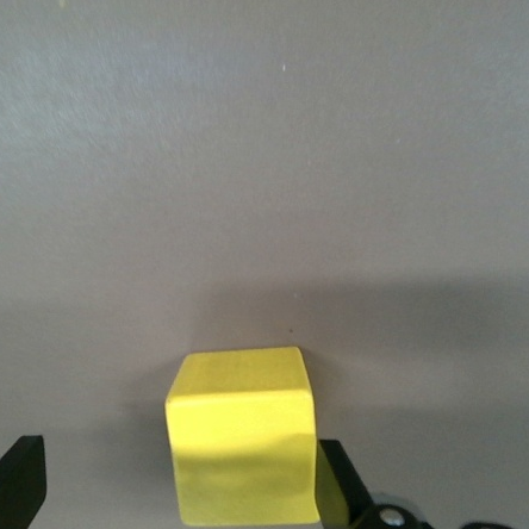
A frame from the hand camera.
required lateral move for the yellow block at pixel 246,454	right
